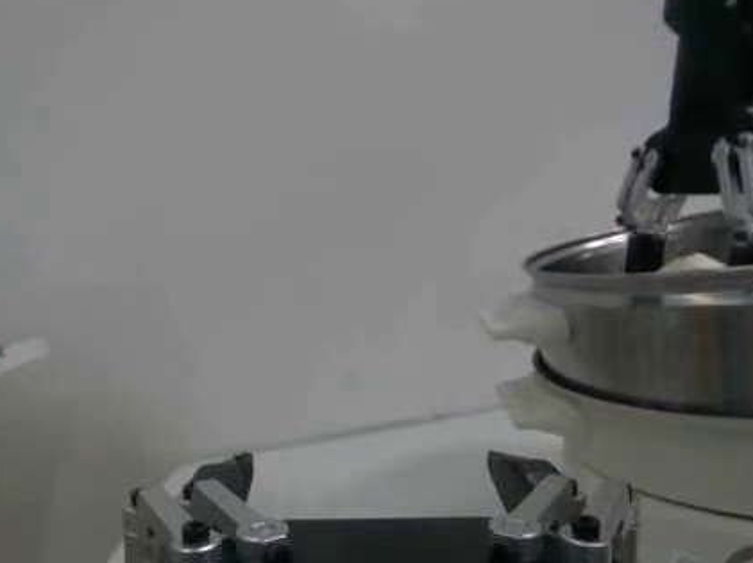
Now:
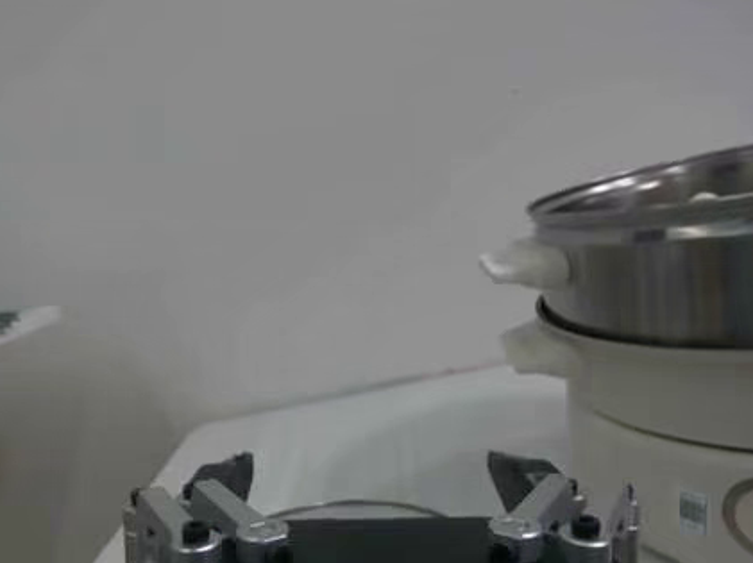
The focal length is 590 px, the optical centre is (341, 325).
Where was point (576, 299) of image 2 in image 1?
[575, 357]
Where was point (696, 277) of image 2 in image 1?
[696, 344]
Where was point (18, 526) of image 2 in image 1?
out of view
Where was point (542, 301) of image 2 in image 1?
[539, 355]
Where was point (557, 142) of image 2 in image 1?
[548, 192]
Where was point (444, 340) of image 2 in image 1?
[434, 384]
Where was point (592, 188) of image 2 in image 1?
[588, 243]
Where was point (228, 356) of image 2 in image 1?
[216, 395]
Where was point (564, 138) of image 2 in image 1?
[555, 189]
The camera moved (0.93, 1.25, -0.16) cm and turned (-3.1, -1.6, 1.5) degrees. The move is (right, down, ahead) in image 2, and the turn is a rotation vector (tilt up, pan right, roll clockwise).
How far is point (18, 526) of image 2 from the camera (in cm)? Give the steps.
In image 1: out of view, so can't triangulate
Depth by eye ≈ 85.3 cm
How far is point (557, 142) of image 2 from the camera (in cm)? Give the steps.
In image 1: (548, 192)
Lens distortion: small
Corrected for the turn = (548, 192) rotated by (3.1, 1.6, -1.5) degrees = (566, 151)
Shift in x = 566 − 557 = 9 px, too small to triangulate
Depth by eye ≈ 69.8 cm
